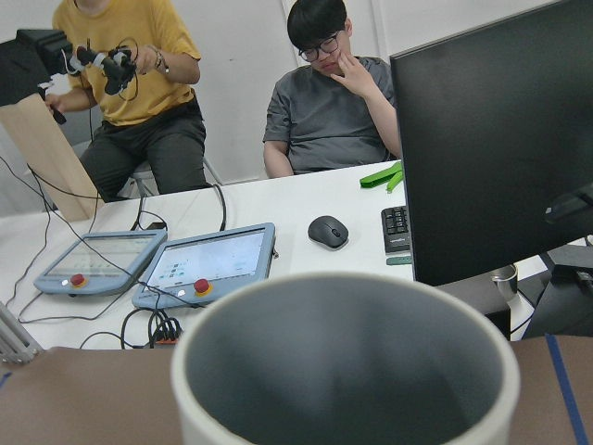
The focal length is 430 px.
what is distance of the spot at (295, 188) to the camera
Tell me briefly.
Its depth is about 118.2 centimeters.
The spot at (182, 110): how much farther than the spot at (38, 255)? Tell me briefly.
Around 45.5 centimeters deeper.
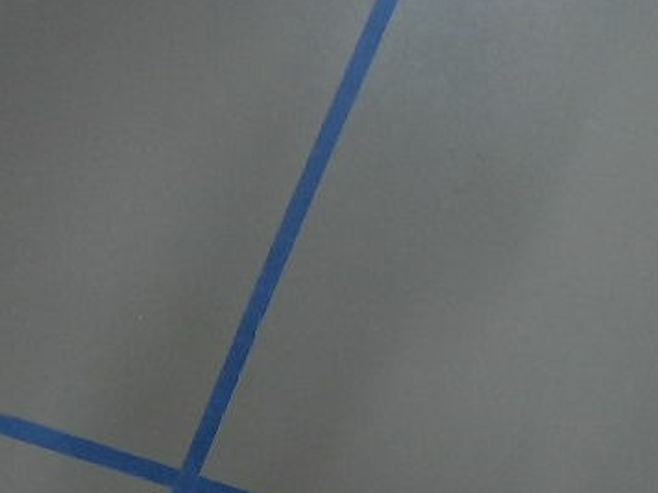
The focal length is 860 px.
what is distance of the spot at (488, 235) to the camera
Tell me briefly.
Its depth is about 45.1 centimeters.
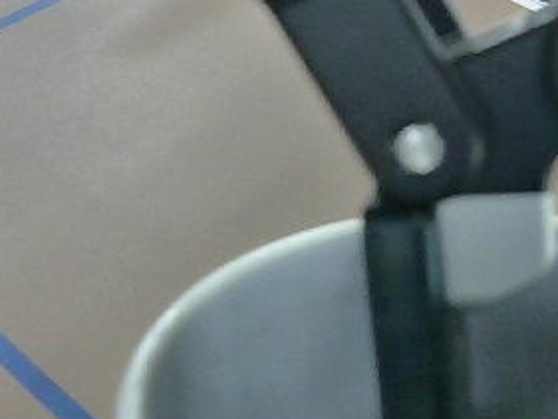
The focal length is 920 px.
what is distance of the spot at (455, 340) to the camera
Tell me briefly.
Its depth is about 10.1 centimeters.
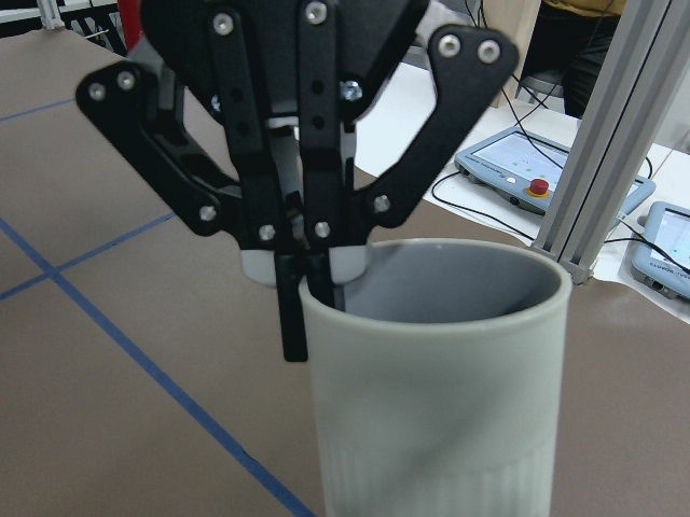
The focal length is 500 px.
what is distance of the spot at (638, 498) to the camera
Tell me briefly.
Its depth is about 37.0 centimeters.
